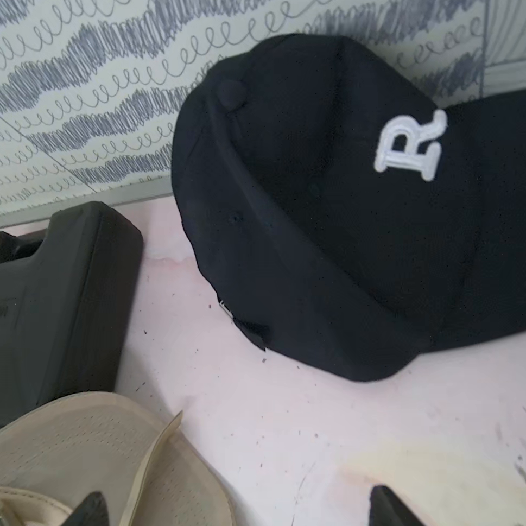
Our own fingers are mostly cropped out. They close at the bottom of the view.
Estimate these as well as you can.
Can you tell me the distance from the gripper's fingers to the black case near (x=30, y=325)? ~26.8 centimetres
